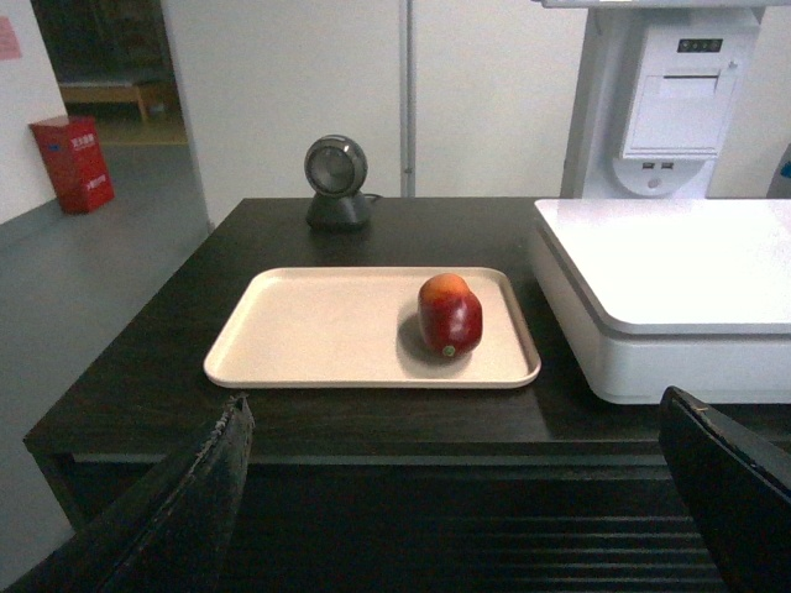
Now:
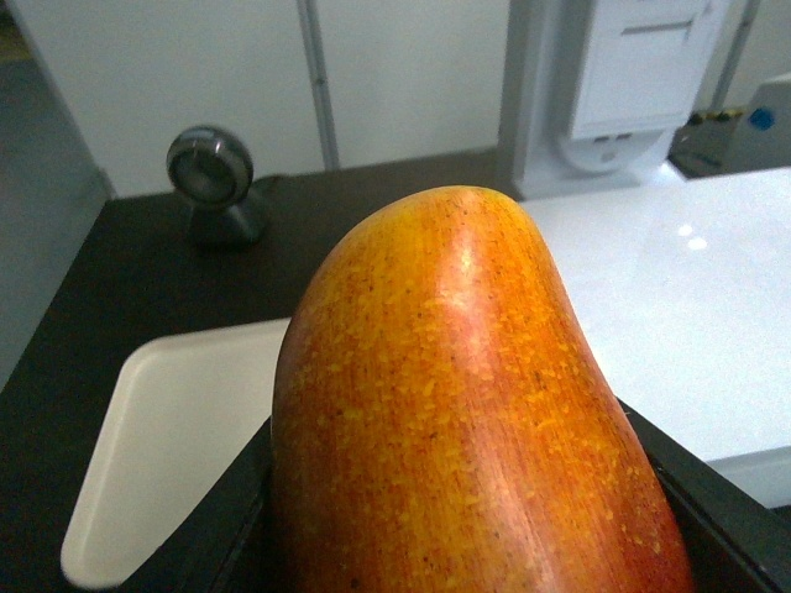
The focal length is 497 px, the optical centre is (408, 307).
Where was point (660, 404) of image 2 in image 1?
[675, 296]
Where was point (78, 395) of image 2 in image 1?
[216, 295]
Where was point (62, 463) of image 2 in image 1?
[202, 327]
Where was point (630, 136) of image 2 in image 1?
[673, 166]
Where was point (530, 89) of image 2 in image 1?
[592, 123]
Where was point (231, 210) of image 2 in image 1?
[344, 200]
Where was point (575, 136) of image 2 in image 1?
[625, 157]
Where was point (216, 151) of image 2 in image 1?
[345, 151]
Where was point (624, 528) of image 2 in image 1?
on the gripper
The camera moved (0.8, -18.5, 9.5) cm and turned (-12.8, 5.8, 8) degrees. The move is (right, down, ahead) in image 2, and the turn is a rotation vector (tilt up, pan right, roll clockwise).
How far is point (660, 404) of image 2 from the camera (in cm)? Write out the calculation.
Same point in image 1: (675, 296)
Lens distortion: small
Without the rotation = (675, 296) rotated by (12.8, -5.8, -8) degrees = (610, 152)
Shift in y = 152 - 404 = -252 px
Pixels from centre = 152 - 307 = -155 px
Depth = (focal length × move down - pixels from centre × move ahead) / shift = (497 × (-18.5) - (-155) × 9.5) / (-252) = (-9194.5 - (-1472.5)) / (-252) = -7722 / (-252) = 30.6 cm
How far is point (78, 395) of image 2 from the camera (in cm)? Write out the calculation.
Same point in image 1: (216, 295)
Lens distortion: small
Without the rotation = (216, 295) rotated by (12.8, -5.8, -8) degrees = (142, 211)
Shift in y = 211 - 395 = -184 px
Pixels from centre = 211 - 307 = -96 px
Depth = (focal length × move down - pixels from centre × move ahead) / shift = (497 × (-18.5) - (-96) × 9.5) / (-184) = (-9194.5 - (-912)) / (-184) = -8282.5 / (-184) = 45.0 cm
